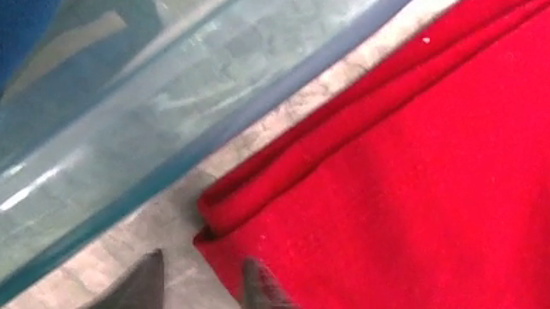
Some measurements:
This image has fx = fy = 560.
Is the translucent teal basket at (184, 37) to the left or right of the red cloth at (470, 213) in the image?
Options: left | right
left
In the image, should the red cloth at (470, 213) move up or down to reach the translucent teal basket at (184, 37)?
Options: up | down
up
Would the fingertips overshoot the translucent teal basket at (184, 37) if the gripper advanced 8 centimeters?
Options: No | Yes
Yes
